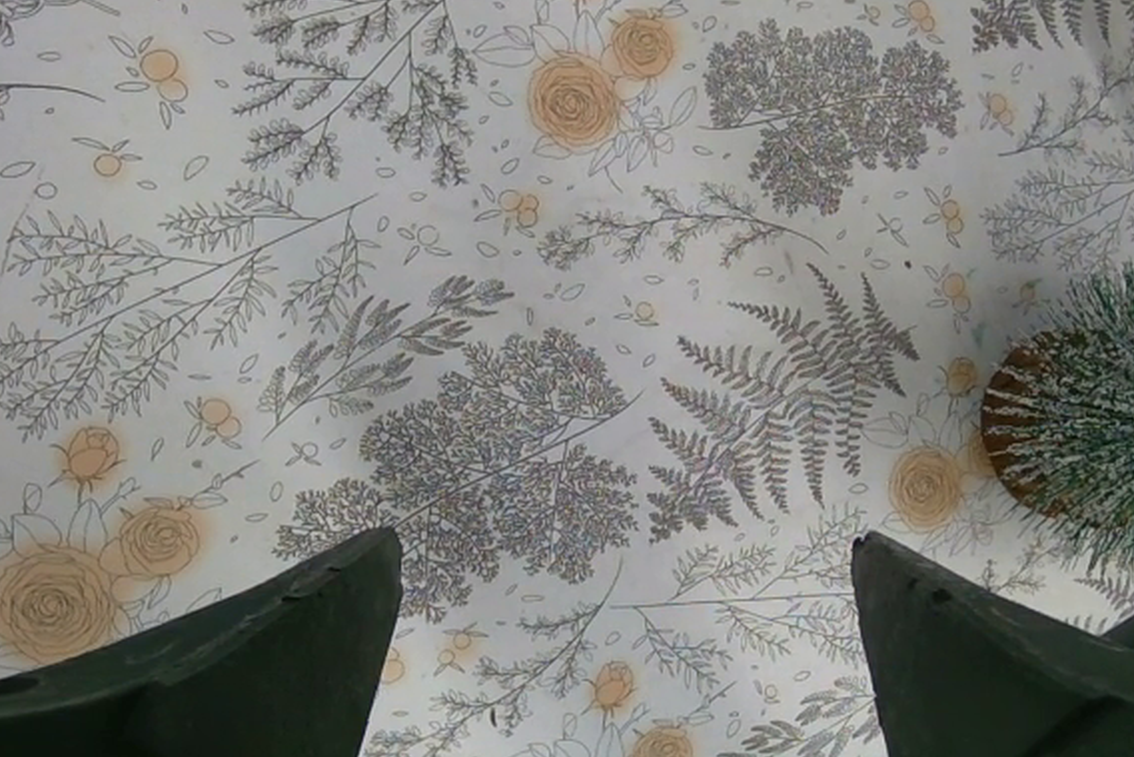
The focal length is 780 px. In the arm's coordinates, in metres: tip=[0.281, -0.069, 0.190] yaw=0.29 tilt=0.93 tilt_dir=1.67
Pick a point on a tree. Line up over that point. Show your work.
Tree: at (1133, 432)
Where the gripper would land: (519, 509)
Gap right in the image ~ 0.212 m
Gap up in the image ~ 0.032 m
Image right, in the arm's axes = (cos(yaw), sin(yaw)) = (cos(0.29), sin(0.29)) = (0.958, 0.286)
Image up, in the arm's axes = (-sin(yaw), cos(yaw)) = (-0.286, 0.958)
Move = gap right * image right + gap up * image up = 0.212 * (0.958, 0.286) + 0.032 * (-0.286, 0.958) = (0.194, 0.091) m
Target = tip + move = (0.281, -0.069) + (0.194, 0.091) = (0.475, 0.022) m
Distance to move = sqrt(0.194**2 + 0.091**2) = 0.214 m
Already lined up (within 0.02 m)? 0.214 >= 0.02, so no
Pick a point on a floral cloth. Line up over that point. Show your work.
Floral cloth: at (617, 280)
Where the gripper would land: (519, 509)
Gap right in the image ~ 0.040 m
Gap up in the image ~ 0.098 m
Image right, in the arm's axes = (cos(yaw), sin(yaw)) = (cos(0.29), sin(0.29)) = (0.958, 0.286)
Image up, in the arm's axes = (-sin(yaw), cos(yaw)) = (-0.286, 0.958)
Move = gap right * image right + gap up * image up = 0.040 * (0.958, 0.286) + 0.098 * (-0.286, 0.958) = (0.010, 0.105) m
Target = tip + move = (0.281, -0.069) + (0.010, 0.105) = (0.291, 0.036) m
Distance to move = sqrt(0.010**2 + 0.105**2) = 0.105 m
Already lined up (within 0.02 m)? 0.105 >= 0.02, so no
